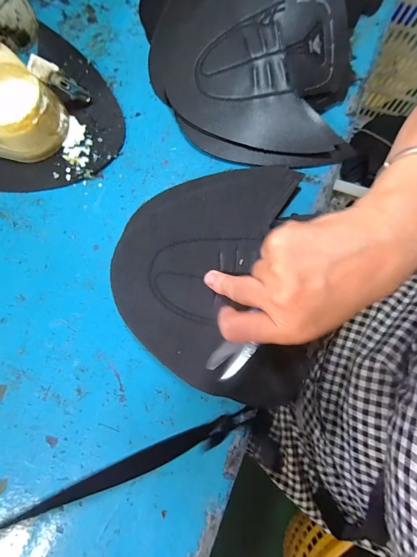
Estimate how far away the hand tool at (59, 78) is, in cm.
28.5
